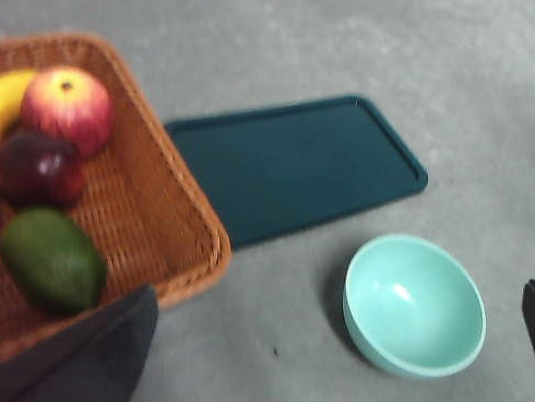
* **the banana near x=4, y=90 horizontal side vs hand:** left
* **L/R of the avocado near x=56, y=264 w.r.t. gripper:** left
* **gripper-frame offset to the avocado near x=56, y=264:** left by 188 mm, down by 97 mm and forward by 180 mm
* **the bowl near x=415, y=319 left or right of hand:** right
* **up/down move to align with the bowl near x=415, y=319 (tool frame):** down by 202 mm
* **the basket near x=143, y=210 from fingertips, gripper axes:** left by 170 mm, down by 103 mm and forward by 281 mm
